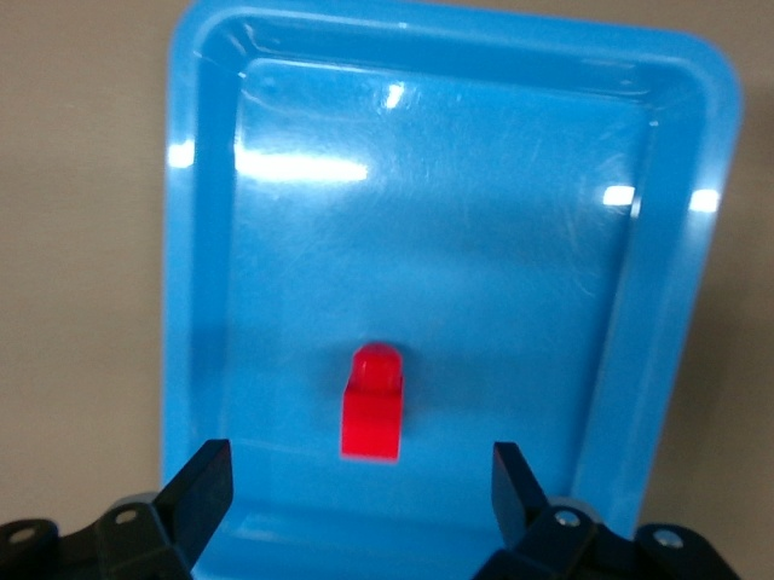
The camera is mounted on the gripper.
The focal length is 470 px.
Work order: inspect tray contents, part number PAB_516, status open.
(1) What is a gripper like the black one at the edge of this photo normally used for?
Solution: It is used for grasping and moving objects.
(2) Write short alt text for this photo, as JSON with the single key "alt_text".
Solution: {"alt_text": "A red block in a blue tray, with black gripper fingers at the bottom edge"}
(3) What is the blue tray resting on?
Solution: A plain tan surface
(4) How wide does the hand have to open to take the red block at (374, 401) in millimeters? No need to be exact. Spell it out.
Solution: Thirty-one millimetres.
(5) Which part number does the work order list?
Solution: The work order lists part number PAB_516.
